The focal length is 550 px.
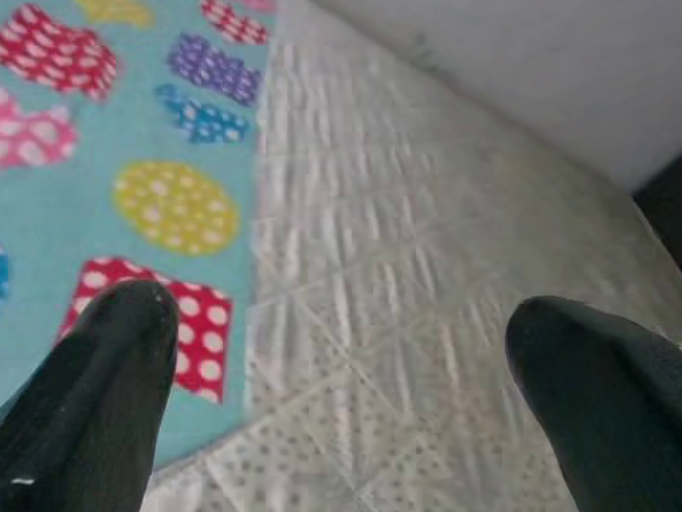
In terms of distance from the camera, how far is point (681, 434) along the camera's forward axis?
62 mm

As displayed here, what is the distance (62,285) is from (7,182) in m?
0.115

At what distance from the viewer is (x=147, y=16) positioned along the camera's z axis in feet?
2.534

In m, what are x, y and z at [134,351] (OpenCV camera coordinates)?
(-0.030, 0.014, 0.077)

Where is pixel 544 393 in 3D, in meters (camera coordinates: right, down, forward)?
(0.035, 0.023, 0.093)

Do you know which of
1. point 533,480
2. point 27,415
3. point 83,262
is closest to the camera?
point 27,415

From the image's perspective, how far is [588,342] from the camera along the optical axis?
0.264ft

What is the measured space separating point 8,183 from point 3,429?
475 millimetres

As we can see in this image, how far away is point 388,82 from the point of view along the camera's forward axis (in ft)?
3.862

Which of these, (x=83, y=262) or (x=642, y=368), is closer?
(x=642, y=368)

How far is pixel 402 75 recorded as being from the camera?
1.255 metres

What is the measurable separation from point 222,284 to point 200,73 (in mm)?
378

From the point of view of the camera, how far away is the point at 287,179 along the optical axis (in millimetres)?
704

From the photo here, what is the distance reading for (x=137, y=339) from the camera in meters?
0.079

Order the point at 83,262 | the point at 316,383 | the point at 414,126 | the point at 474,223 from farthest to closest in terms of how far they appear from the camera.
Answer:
the point at 414,126 → the point at 474,223 → the point at 316,383 → the point at 83,262

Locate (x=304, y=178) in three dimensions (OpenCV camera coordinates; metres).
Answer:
(-0.048, -0.102, 0.728)

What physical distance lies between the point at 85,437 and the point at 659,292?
4.775ft

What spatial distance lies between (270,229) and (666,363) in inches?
21.95

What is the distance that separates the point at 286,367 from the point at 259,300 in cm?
7.5

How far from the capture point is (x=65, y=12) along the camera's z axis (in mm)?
666

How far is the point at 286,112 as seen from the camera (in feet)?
2.708

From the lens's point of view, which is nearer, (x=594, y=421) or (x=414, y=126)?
(x=594, y=421)
